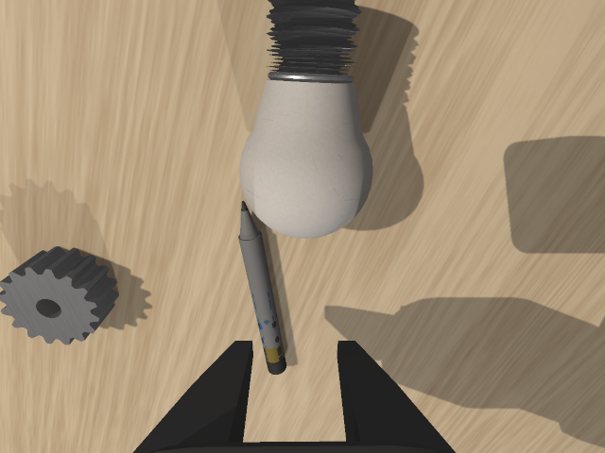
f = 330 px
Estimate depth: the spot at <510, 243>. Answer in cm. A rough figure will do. Roughly 15 centimetres
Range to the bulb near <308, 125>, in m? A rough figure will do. Roughly 0.09 metres
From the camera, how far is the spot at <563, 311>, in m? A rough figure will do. Roughly 0.16 metres
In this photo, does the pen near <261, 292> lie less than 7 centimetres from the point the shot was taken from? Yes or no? No
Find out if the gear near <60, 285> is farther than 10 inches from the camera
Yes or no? No
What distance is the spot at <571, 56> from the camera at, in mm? Roughly 114 millimetres
